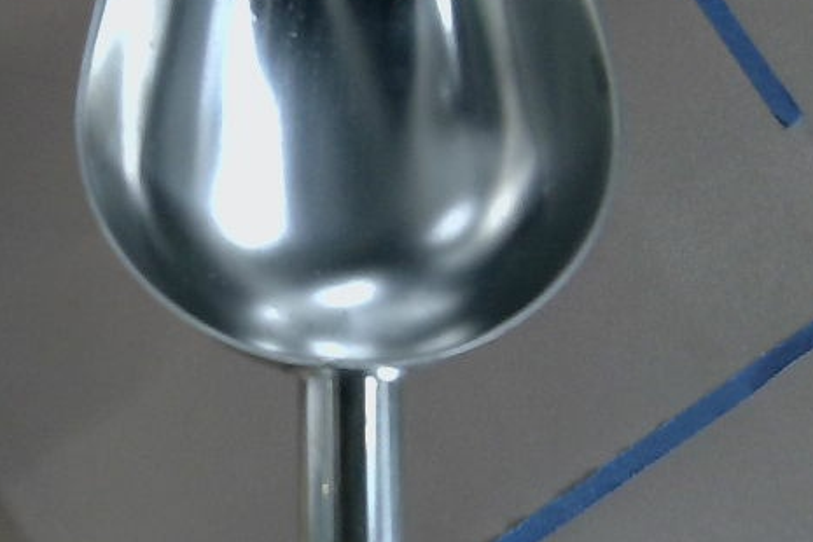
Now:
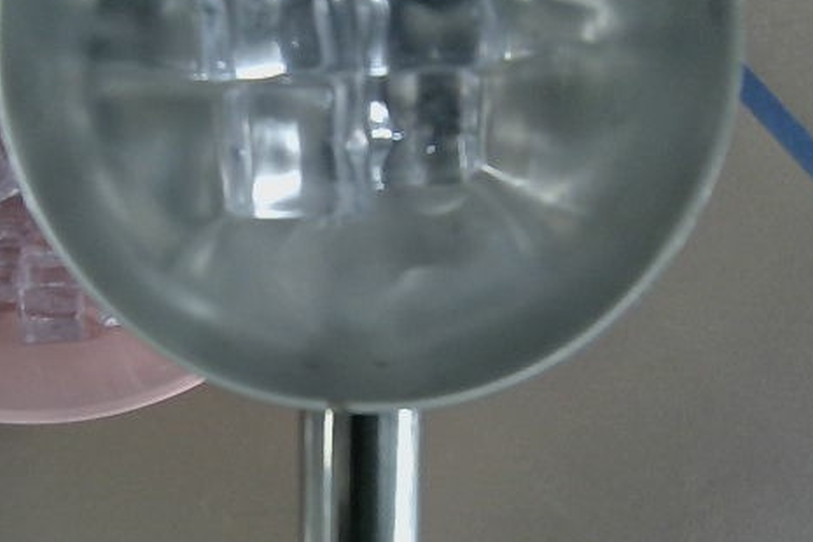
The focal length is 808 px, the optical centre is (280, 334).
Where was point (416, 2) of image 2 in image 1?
out of view
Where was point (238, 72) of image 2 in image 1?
out of view
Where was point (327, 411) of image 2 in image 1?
moved
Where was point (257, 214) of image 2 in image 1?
out of view
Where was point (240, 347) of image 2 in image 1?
moved
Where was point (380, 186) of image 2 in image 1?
out of view
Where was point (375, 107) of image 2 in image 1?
out of view
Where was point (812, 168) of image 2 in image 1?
out of view
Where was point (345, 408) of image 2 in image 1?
moved
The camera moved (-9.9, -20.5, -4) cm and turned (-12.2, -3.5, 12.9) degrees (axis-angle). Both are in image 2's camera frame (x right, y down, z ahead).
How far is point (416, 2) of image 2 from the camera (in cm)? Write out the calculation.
Same point in image 1: out of view, so can't triangulate
Depth ≈ 12.9 cm
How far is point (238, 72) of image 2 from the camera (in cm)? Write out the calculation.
Same point in image 1: out of view, so can't triangulate
Depth ≈ 12.9 cm
